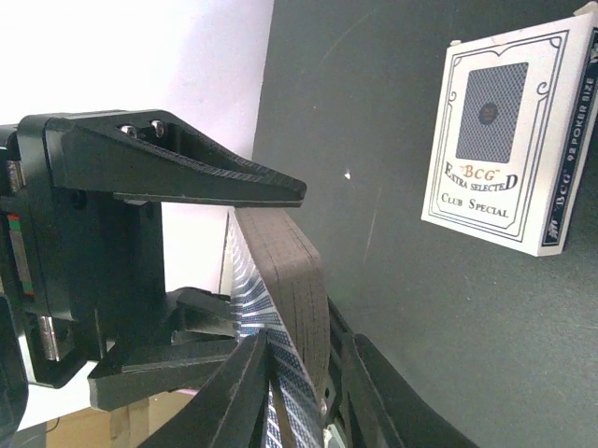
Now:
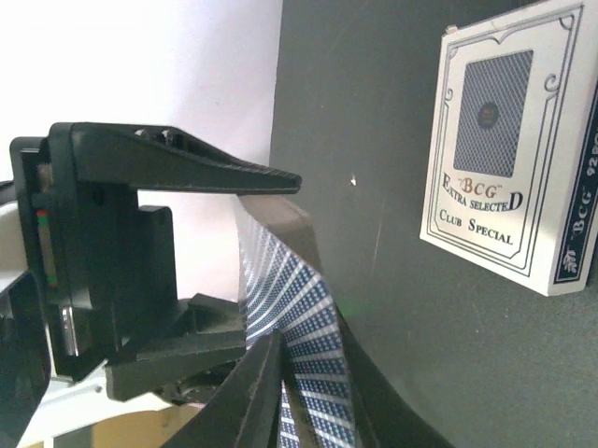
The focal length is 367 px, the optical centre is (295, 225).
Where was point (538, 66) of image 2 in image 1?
[532, 75]
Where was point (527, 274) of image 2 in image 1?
[520, 240]
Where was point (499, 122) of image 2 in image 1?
[498, 119]
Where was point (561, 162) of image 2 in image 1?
[549, 150]
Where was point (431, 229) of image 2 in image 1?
[432, 210]
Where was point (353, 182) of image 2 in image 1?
[347, 176]
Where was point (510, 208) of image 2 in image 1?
[506, 188]
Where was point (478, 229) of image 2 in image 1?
[478, 207]
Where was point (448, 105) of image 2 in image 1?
[452, 105]
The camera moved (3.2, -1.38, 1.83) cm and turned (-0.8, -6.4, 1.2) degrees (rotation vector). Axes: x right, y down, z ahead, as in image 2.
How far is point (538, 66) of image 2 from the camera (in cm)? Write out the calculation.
In image 1: (532, 75)
Lens distortion: small
With the camera's turn undone = (532, 75) rotated by (0.8, 6.4, -1.2) degrees = (593, 50)
Shift in x = 593 - 538 = 55 px
Pixels from centre = 593 - 295 = 298 px
Depth = (focal length * move right - pixels from centre * move ahead) / shift = (367 * 3.2 - 298 * 1.83) / 55 = (1174.4 - 545.34) / 55 = 629.06 / 55 = 11.4 cm
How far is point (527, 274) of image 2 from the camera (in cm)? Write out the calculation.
In image 1: (520, 240)
Lens distortion: small
With the camera's turn undone = (520, 240) rotated by (0.8, 6.4, -1.2) degrees = (581, 230)
Shift in x = 581 - 527 = 54 px
Pixels from centre = 581 - 295 = 286 px
Depth = (focal length * move right - pixels from centre * move ahead) / shift = (367 * 3.2 - 286 * 1.83) / 54 = (1174.4 - 523.38) / 54 = 651.02 / 54 = 12.1 cm
